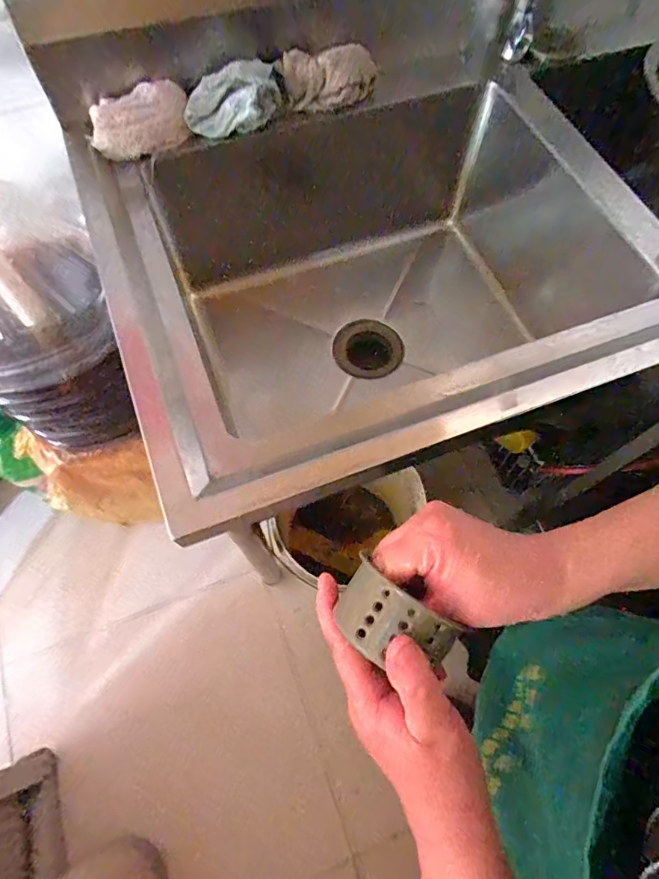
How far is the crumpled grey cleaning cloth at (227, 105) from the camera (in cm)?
59.8
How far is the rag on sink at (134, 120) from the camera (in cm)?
58.4
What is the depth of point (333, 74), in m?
0.598
